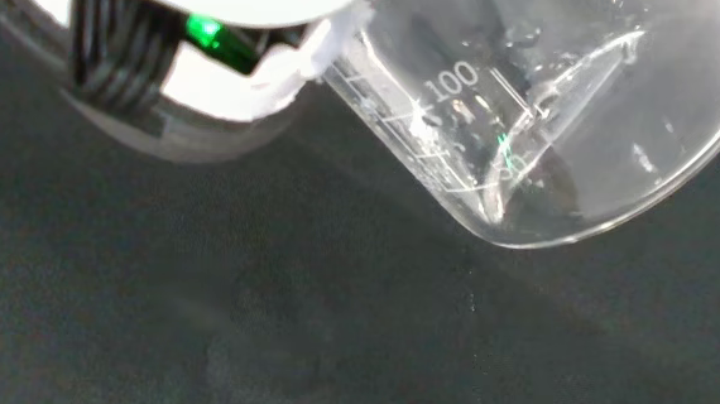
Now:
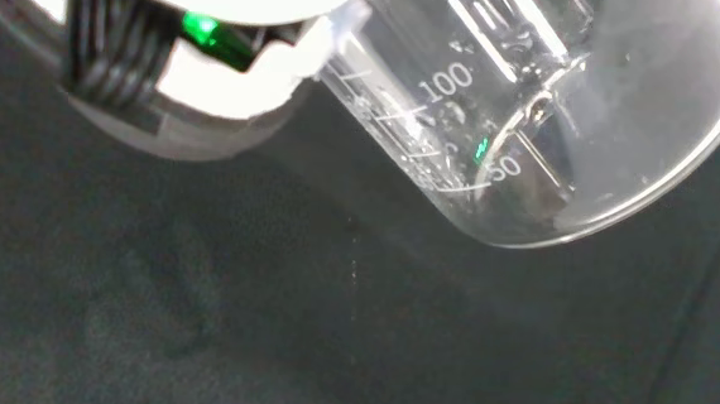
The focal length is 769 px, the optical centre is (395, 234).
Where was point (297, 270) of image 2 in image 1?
[411, 304]
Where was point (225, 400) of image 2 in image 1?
out of view
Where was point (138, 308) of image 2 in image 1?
[255, 345]
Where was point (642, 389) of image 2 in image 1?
out of view
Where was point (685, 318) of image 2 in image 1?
out of view
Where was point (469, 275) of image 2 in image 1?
[600, 307]
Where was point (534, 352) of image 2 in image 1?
[688, 393]
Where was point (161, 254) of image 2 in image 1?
[275, 290]
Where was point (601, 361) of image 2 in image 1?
out of view
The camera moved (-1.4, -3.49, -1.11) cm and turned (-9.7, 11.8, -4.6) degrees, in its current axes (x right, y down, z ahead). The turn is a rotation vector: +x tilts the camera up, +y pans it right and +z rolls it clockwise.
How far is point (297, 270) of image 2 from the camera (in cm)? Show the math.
Match in image 1: (411, 304)
Lens distortion: small
Without the rotation = (411, 304) rotated by (9.7, -11.8, 4.6) degrees = (250, 168)
Disparity in y = 168 - 270 = -102 px
Pixels from centre = 168 - 234 = -66 px
Depth = (focal length * move down - pixels from centre * move ahead) / disparity = (769 * (-3.49) - (-66) * (-1.11)) / (-102) = (-2683.81 - 73.26) / (-102) = -2757.07 / (-102) = 27.0 cm
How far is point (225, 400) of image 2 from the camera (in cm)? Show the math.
Match in image 1: out of view, so can't triangulate
Depth ≈ 26.2 cm
